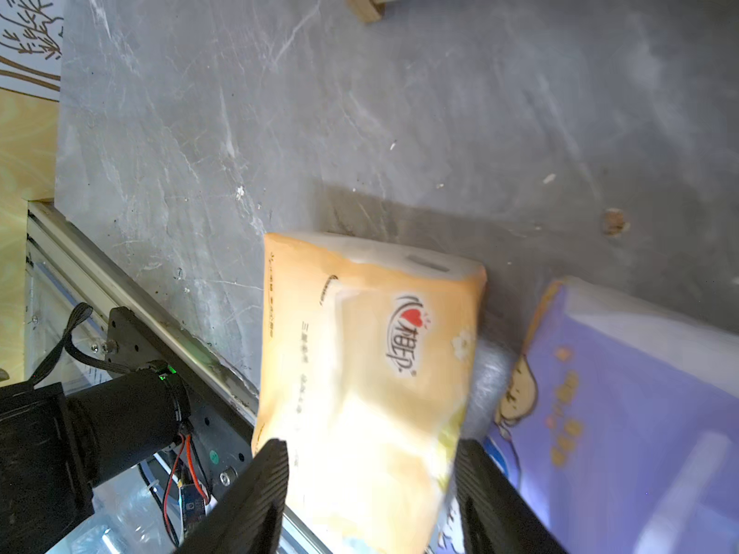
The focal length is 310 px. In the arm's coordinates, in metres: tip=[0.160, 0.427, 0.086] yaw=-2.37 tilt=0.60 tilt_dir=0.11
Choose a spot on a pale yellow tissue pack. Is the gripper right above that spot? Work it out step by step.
Pale yellow tissue pack: at (371, 337)
Spot straight below the gripper: (399, 418)
Offset right in the picture ~ -0.012 m
Offset up in the picture ~ 0.027 m
Picture right, in the arm's axes = (cos(yaw), sin(yaw)) = (cos(-2.37), sin(-2.37)) = (-0.717, -0.697)
Picture up, in the arm's axes = (-sin(yaw), cos(yaw)) = (0.697, -0.717)
Move = offset right * picture right + offset up * picture up = -0.012 * (-0.717, -0.697) + 0.027 * (0.697, -0.717) = (0.027, -0.011) m
Target = tip + move = (0.160, 0.427) + (0.027, -0.011) = (0.187, 0.416) m
Length of the move = sqrt(0.027**2 + (-0.011)**2) = 0.029 m
Lined up (within 0.02 m)? 0.029 >= 0.02, so no
